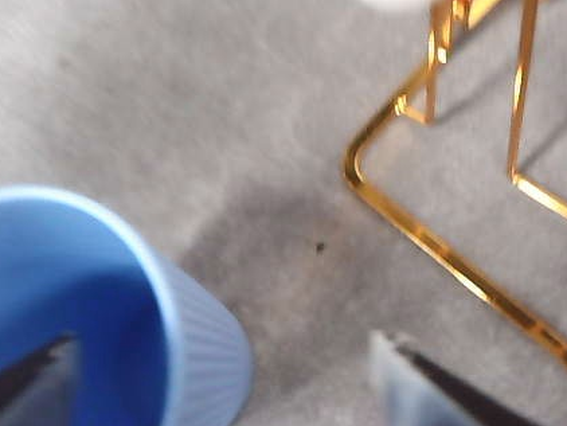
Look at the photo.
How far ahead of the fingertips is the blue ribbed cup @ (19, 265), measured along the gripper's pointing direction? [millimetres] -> 52 mm
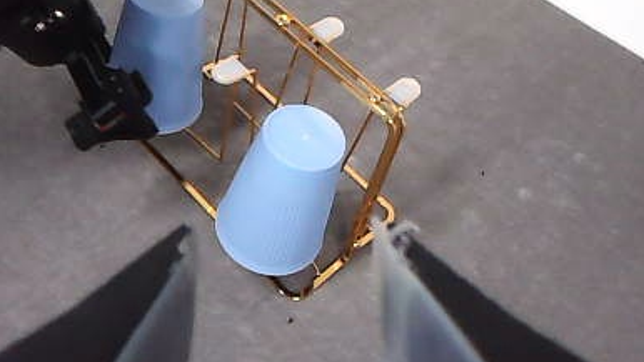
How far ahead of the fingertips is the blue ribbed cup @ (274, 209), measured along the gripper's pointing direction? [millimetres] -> 324 mm
